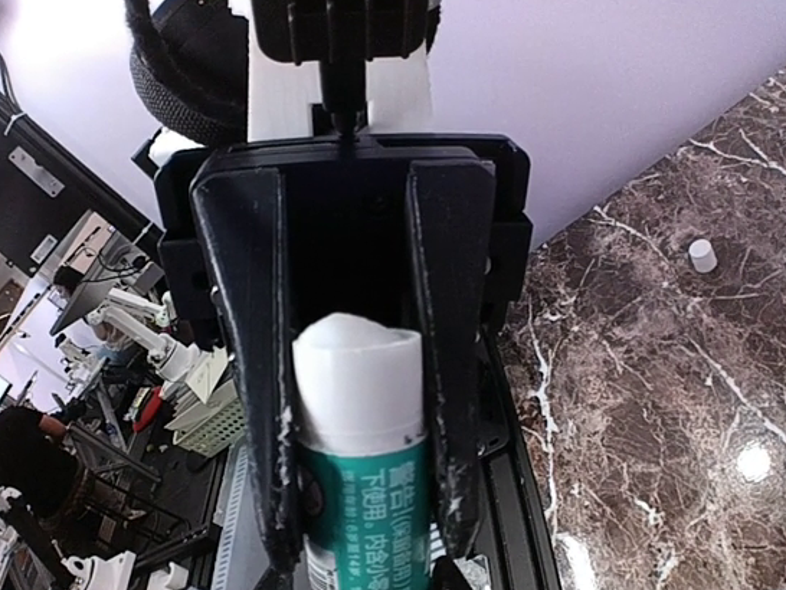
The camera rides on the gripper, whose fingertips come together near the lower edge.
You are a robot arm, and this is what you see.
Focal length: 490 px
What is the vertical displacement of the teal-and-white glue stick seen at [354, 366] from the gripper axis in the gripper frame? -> up by 5.1cm
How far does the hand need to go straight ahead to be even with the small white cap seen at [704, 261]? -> 30.8cm
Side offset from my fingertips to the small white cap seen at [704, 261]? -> right by 31.9cm
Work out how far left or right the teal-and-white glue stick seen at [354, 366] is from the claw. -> left by 0.1cm
